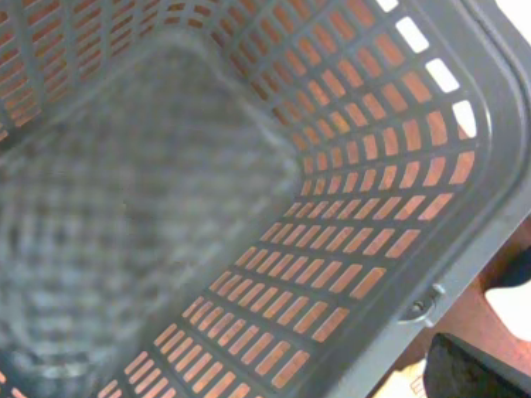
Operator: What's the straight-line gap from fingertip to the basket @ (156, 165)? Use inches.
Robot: around 15.1 inches
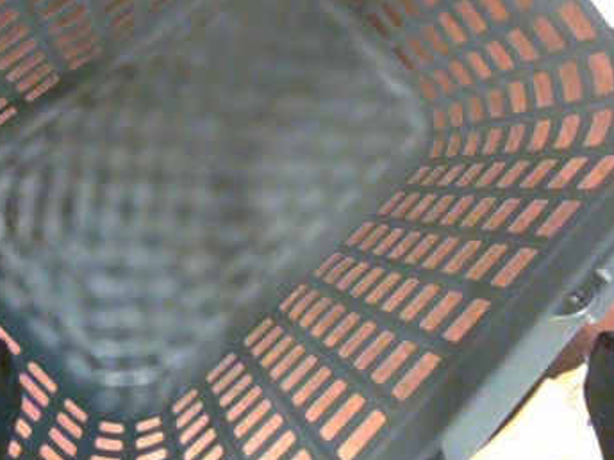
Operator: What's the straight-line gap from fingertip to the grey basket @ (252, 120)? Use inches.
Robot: around 15.1 inches
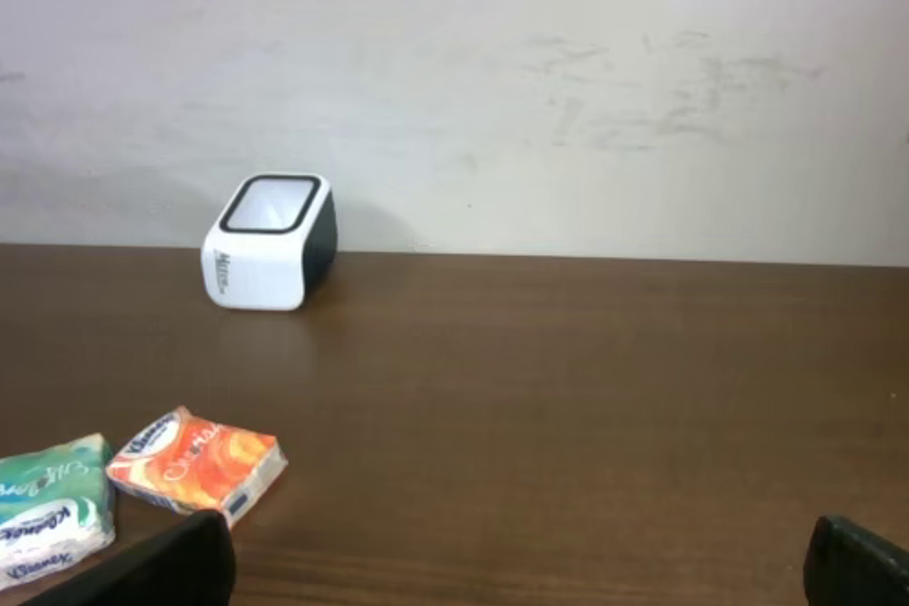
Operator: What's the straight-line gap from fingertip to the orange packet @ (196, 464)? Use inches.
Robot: around 10.9 inches
